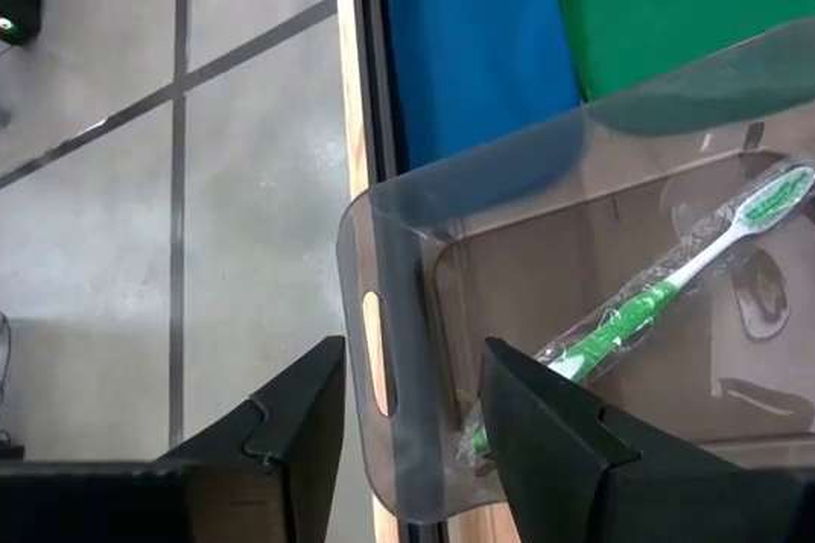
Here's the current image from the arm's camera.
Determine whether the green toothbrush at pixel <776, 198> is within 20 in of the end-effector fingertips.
yes

